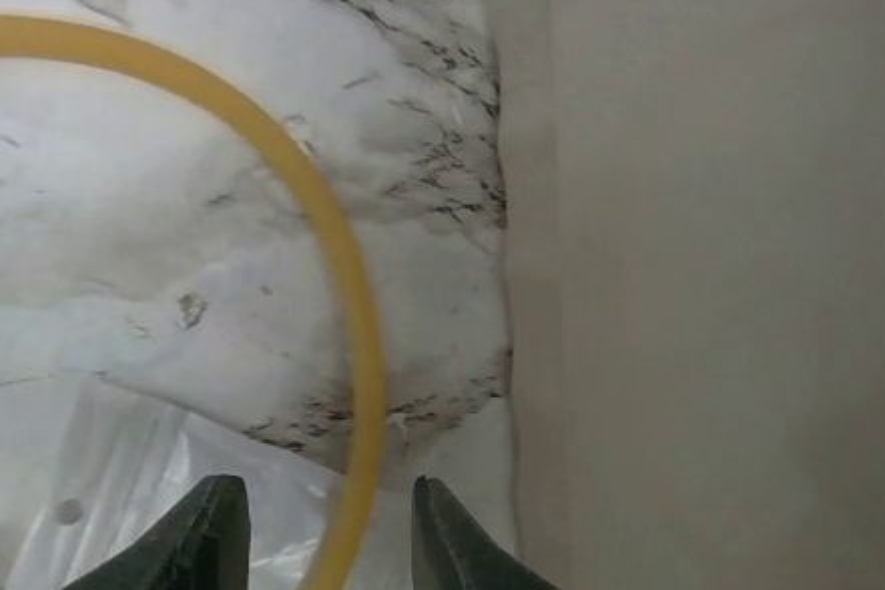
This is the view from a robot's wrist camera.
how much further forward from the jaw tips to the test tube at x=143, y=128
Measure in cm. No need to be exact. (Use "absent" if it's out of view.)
absent
